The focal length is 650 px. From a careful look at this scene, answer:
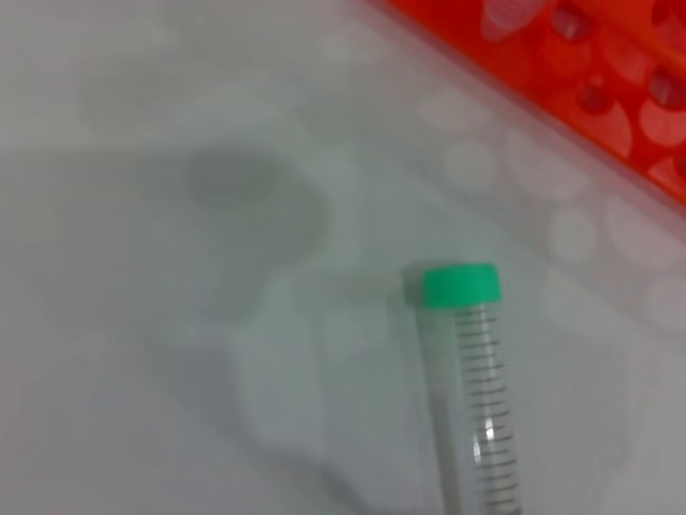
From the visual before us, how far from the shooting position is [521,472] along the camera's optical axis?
194mm

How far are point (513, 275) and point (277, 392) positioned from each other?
80 millimetres

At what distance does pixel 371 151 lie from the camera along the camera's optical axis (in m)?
0.201

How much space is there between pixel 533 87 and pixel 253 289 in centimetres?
10.3

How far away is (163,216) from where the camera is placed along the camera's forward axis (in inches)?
7.52

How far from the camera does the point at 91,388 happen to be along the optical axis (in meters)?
0.183

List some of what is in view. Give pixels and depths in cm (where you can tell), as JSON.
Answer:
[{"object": "rack", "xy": [600, 81]}, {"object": "tube", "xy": [474, 396], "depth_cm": 19.5}]

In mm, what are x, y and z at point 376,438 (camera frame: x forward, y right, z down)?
(190, 12, 52)

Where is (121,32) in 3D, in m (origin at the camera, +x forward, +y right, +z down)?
(0.196, -0.064, -0.068)

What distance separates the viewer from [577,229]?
20.6 cm

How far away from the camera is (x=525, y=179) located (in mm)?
206

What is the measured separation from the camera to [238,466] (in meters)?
0.185

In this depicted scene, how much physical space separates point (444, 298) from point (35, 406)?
0.118 m

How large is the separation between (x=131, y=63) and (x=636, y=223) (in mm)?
163

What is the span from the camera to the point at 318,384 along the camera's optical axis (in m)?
0.190
